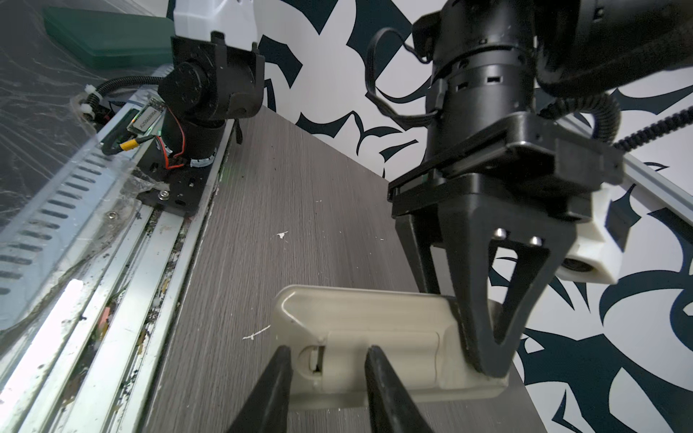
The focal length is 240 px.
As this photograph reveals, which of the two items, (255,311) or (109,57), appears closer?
(255,311)

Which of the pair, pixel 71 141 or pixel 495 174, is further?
pixel 71 141

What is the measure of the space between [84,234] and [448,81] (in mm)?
306

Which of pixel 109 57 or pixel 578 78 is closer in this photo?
pixel 578 78

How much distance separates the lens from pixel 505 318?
0.117m

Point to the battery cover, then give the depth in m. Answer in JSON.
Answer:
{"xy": [409, 354], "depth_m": 0.102}

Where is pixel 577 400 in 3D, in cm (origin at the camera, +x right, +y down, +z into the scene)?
(50.7, 34.7, 49.7)

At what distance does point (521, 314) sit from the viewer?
115 mm

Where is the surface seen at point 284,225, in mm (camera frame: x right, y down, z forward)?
(-72, 9, 373)

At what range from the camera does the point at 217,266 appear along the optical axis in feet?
0.906

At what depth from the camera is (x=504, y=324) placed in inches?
4.59

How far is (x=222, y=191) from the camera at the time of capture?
33.9 centimetres

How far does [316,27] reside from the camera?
51.9 centimetres

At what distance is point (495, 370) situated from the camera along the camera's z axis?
0.370ft

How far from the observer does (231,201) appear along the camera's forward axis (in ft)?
1.110

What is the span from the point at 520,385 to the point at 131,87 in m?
0.886

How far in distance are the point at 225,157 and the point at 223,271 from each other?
0.184 m
